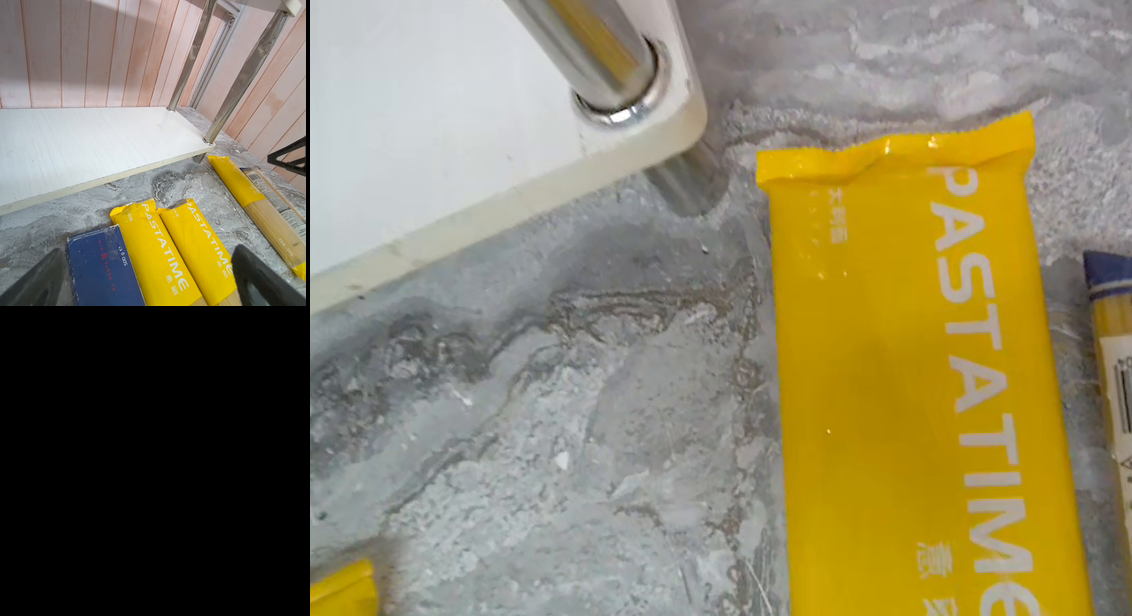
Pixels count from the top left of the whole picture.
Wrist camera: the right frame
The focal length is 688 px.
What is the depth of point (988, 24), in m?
0.259
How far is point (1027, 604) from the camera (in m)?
0.177
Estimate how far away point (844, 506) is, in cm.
19.4
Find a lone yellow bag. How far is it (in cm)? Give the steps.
Pixel: (916, 433)
Edge pixels: (787, 534), (1078, 515)
Span in the image = sqrt((1078 - 787)^2 + (534 - 515)^2) = 292 px
Physical span ≈ 8.0 cm
Depth = focal length * physical span / span in the image = 688 * 8.0 / 292 = 18.8 cm
